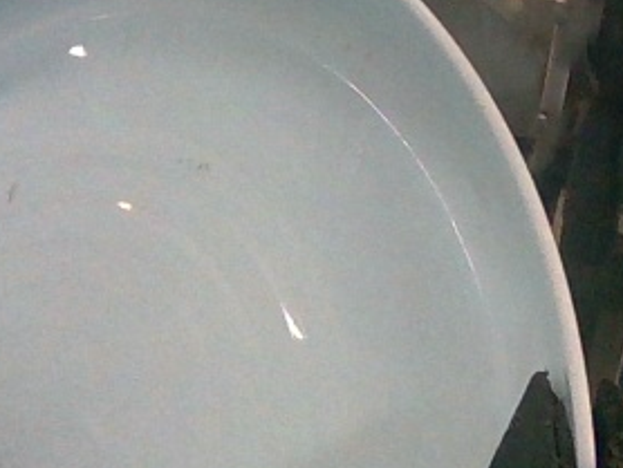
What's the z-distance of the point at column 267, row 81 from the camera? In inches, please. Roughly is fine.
The camera is 5 in from the point at column 267, row 81.

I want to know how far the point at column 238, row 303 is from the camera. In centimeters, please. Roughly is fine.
Depth: 13 cm.

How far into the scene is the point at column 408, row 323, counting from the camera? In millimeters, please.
Close to 116 mm.

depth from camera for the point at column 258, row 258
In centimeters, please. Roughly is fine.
I'd estimate 13 cm.

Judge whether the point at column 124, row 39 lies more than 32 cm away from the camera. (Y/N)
N

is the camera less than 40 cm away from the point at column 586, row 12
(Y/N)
Y

